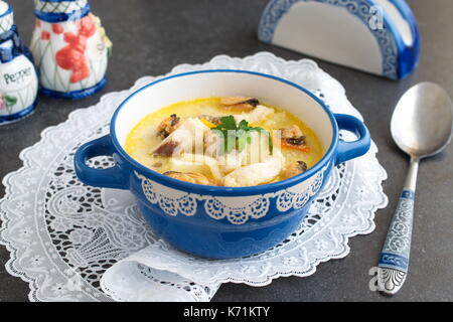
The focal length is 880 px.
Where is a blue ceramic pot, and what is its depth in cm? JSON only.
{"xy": [219, 204], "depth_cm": 50.8}
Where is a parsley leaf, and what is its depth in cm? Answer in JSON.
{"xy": [237, 134], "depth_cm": 55.9}
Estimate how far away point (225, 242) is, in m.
0.531
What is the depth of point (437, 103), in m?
0.690
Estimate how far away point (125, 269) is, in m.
0.537
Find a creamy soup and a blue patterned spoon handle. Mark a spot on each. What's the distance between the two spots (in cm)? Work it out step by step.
Creamy soup: pixel (219, 151), depth ≈ 55.8 cm
Blue patterned spoon handle: pixel (399, 238), depth ≈ 57.0 cm
Gap in the image plane ≈ 12.9 cm
Depth gap = 57.0 − 55.8 = 1.2 cm
Total distance = √(gap in the image plane² + depth gap²) = √(12.9² + 1.2²) = 13.0 cm
